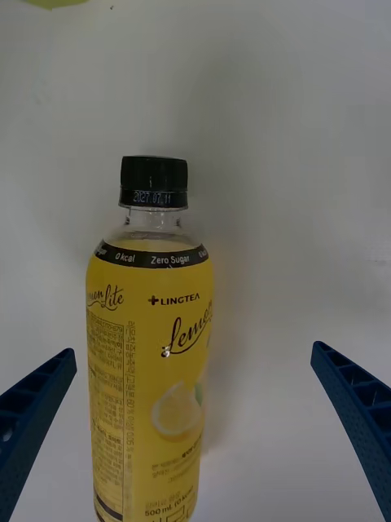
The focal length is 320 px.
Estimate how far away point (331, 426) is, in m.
0.181
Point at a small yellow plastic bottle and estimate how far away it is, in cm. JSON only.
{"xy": [151, 367], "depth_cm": 14.0}
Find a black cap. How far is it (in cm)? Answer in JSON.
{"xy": [154, 182], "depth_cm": 13.7}
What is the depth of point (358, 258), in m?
0.155
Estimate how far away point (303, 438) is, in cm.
19.0
